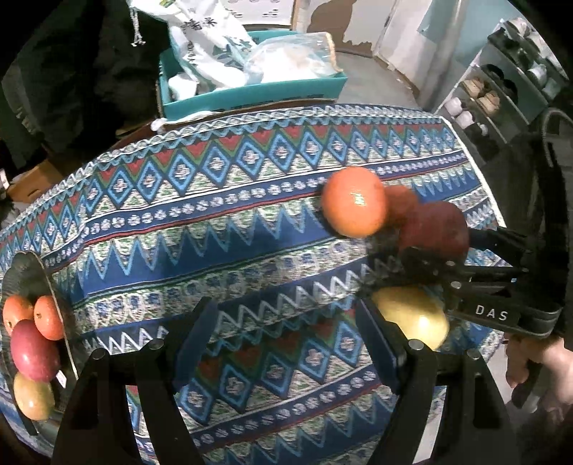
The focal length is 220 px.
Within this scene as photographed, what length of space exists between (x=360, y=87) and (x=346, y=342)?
49.37 inches

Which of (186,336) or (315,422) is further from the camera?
(315,422)

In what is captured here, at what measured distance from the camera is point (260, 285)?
0.607 ft

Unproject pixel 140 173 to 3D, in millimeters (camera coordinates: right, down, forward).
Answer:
(-147, -69, 182)

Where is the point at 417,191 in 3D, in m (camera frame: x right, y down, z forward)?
(0.179, -0.067, 0.254)

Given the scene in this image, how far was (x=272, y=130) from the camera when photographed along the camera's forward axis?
0.220 meters

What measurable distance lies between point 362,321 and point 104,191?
24.7 cm

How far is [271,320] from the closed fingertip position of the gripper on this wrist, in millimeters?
58

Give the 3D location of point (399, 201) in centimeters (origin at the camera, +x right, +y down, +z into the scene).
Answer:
(11.5, -4.0, 19.7)

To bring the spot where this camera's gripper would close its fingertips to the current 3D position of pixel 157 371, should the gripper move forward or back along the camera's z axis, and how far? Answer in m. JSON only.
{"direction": "back", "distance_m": 0.075}

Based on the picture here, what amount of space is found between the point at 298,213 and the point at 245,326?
0.116m

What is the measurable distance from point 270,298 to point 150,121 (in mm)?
636

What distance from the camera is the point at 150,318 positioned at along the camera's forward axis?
0.480 ft

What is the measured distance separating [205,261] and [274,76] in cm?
35.0

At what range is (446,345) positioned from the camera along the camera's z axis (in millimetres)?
177

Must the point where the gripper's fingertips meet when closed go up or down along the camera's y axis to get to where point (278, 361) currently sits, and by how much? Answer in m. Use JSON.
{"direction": "down", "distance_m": 0.066}

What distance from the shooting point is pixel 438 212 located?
0.149 meters

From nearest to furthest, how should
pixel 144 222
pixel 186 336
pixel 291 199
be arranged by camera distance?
pixel 186 336, pixel 144 222, pixel 291 199

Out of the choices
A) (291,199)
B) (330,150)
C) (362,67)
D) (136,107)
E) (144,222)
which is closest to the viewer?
(144,222)

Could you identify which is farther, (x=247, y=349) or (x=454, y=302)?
(x=247, y=349)

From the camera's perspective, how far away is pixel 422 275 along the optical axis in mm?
134

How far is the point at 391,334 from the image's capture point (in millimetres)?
77

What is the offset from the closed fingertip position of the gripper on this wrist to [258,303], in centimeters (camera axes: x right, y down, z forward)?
(-2.2, 1.7, 4.9)

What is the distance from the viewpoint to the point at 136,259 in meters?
0.159

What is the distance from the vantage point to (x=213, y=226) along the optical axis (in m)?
0.192

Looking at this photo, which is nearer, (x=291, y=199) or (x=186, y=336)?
(x=186, y=336)

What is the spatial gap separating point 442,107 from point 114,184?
1254 mm
